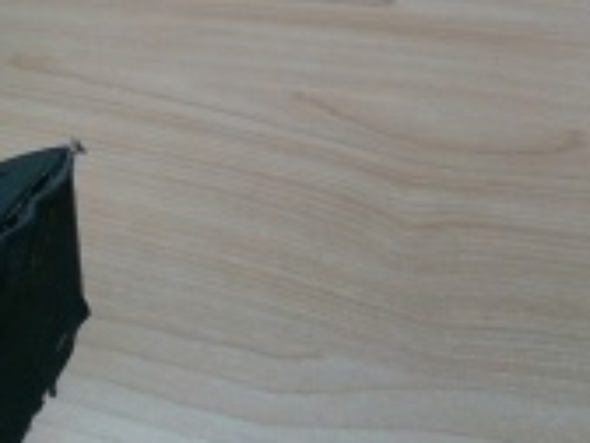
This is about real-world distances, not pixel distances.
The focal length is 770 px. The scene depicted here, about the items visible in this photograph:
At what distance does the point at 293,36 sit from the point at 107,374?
0.14 metres

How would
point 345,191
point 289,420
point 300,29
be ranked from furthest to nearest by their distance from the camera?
1. point 300,29
2. point 345,191
3. point 289,420

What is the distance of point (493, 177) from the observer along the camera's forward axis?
24.5 centimetres

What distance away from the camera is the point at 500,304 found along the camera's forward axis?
0.718ft

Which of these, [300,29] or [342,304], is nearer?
[342,304]

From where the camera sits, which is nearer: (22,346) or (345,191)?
(22,346)

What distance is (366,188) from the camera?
246 mm

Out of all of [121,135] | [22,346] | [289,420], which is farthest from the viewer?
[121,135]

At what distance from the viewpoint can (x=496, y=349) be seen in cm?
21.1

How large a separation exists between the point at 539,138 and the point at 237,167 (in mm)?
101

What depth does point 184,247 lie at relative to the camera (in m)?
0.24

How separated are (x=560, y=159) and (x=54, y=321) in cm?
19.7

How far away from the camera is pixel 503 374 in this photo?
207 mm

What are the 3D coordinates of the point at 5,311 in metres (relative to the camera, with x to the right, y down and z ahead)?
(-0.028, 0.009, 0.076)

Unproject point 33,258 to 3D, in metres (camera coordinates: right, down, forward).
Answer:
(-0.028, 0.004, 0.081)

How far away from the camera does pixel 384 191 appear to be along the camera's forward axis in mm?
244

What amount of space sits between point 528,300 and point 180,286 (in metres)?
0.10

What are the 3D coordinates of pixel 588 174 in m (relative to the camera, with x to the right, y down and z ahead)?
(0.093, -0.015, 0.242)

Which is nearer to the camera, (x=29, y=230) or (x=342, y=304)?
(x=29, y=230)

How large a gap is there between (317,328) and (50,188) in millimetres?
141

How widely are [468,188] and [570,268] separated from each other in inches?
1.56

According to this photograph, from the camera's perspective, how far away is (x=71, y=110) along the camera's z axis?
0.28 metres

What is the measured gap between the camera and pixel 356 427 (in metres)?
0.20
